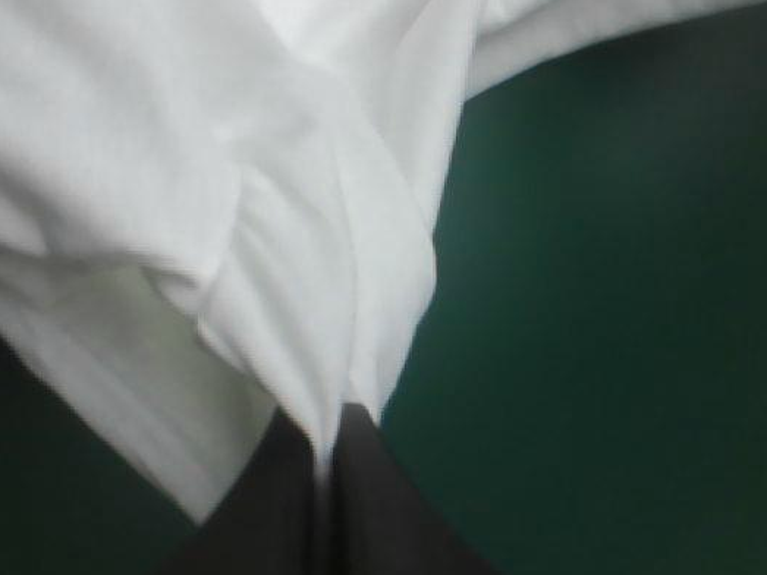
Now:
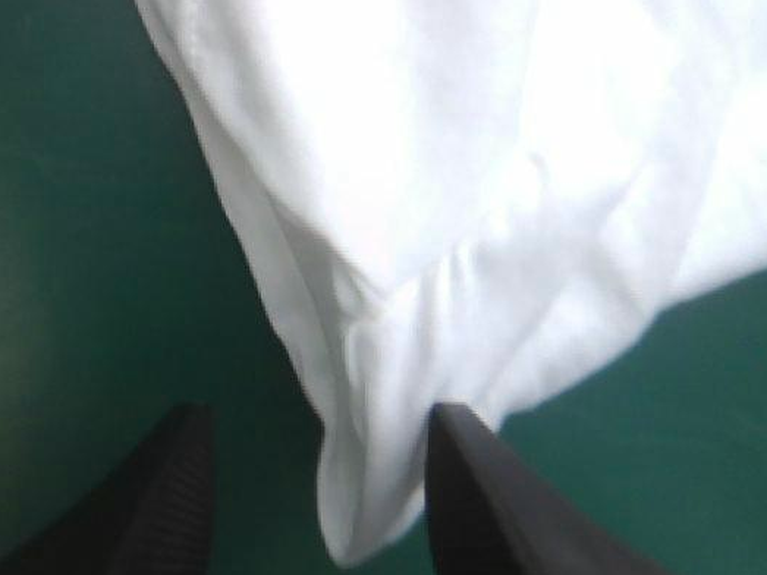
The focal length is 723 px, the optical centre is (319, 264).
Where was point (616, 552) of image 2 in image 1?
on the gripper
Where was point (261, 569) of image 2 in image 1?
out of view
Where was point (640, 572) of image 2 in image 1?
on the gripper
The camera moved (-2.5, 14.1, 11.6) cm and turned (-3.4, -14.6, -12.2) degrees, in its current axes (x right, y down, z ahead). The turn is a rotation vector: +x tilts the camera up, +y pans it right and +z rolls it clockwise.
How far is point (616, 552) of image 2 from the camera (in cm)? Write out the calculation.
Same point in image 1: it moves with the camera, so can't triangulate
Depth by eye: about 7.6 cm
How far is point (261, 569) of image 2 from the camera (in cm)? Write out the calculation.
Same point in image 1: out of view, so can't triangulate
Depth by eye: about 15.9 cm
